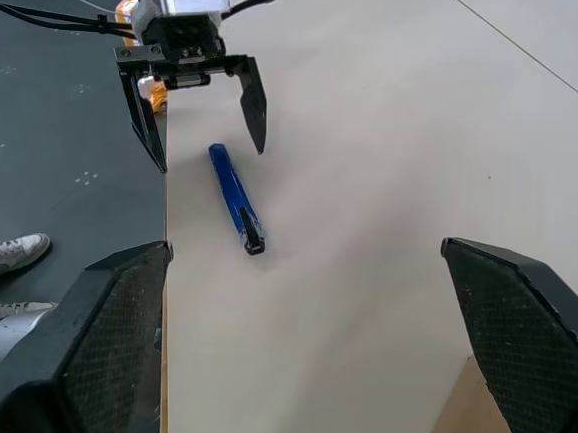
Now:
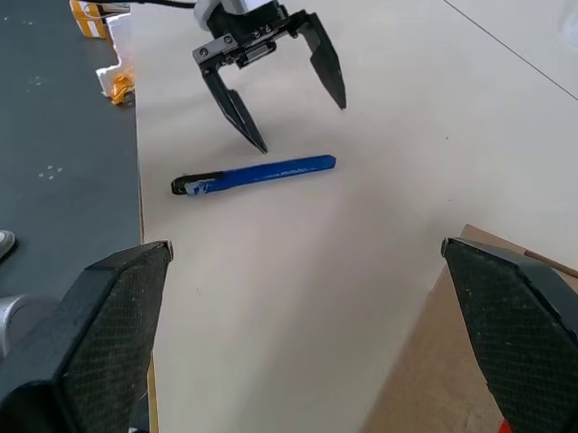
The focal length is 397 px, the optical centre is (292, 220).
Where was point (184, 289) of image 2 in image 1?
[202, 329]
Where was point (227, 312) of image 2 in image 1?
[245, 358]
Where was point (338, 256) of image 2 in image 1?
[366, 302]
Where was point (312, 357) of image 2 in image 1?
[333, 417]
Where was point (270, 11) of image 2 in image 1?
moved
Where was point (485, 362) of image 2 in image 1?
on the gripper
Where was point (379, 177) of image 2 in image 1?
[413, 215]
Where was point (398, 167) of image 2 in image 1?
[434, 205]
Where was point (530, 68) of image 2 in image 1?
out of view
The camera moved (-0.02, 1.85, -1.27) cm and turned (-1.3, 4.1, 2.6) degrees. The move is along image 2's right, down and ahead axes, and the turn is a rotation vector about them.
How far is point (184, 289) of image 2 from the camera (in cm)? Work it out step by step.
Same point in image 1: (202, 329)
Lens distortion: small
Corrected for the turn = (202, 329) rotated by (1.3, -4.1, -2.6) degrees = (177, 326)
Parallax in y = 326 - 289 = 37 px
Pixels from centre = 326 - 220 = 106 px
Depth = (focal length × move down - pixels from centre × move ahead) / parallax = (397 × 1.85 - 106 × (-1.27)) / 37 = (734.45 - (-134.62)) / 37 = 869.07 / 37 = 23.5 cm
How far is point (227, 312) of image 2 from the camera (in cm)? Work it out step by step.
Same point in image 1: (245, 358)
Lens distortion: small
Corrected for the turn = (245, 358) rotated by (1.3, -4.1, -2.6) degrees = (223, 352)
Parallax in y = 352 - 312 = 40 px
Pixels from centre = 352 - 220 = 132 px
Depth = (focal length × move down - pixels from centre × move ahead) / parallax = (397 × 1.85 - 132 × (-1.27)) / 40 = (734.45 - (-167.64)) / 40 = 902.09 / 40 = 22.6 cm
